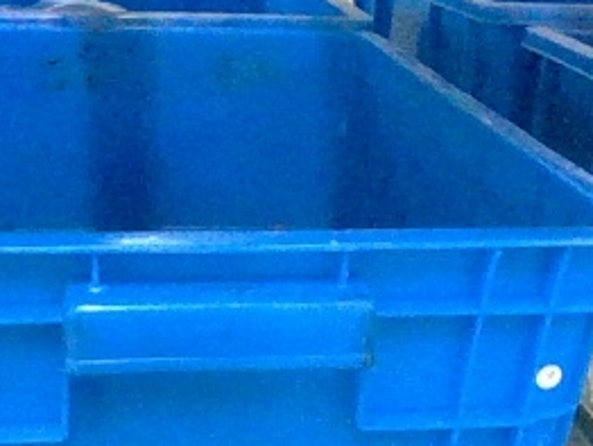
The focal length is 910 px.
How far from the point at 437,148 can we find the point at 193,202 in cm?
24.0

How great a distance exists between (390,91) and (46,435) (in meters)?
0.393

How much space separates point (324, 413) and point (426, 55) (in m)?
0.641

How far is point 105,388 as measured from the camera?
31.4 centimetres

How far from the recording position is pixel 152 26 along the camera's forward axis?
2.263ft

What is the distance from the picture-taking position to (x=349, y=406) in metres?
0.339

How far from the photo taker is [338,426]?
0.342m

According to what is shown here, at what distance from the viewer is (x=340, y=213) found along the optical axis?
727 mm

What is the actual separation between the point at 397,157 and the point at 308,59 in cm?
14.2

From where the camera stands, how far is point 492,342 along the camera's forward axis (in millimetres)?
341

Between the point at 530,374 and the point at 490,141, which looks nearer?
the point at 530,374

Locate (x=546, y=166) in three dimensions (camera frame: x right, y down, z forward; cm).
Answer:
(10.8, -2.3, 41.2)

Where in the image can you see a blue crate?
(202, 245)

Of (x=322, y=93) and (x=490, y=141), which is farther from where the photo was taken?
(x=322, y=93)

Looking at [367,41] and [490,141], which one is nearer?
[490,141]

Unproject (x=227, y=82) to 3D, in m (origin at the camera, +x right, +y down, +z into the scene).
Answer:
(-0.053, -0.105, 0.710)

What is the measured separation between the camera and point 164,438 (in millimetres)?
328

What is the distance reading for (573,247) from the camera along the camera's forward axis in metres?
0.332
